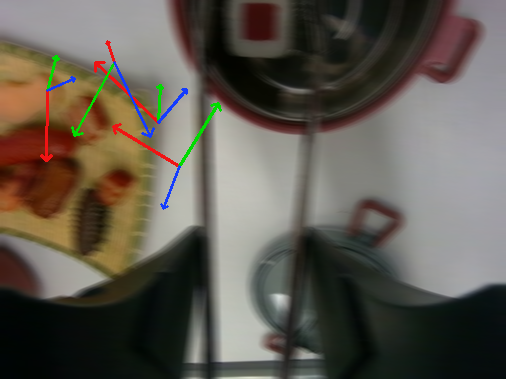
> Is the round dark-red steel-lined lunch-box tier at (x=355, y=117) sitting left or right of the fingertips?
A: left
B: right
B
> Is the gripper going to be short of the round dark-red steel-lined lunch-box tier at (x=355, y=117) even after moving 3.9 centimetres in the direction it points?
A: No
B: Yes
B
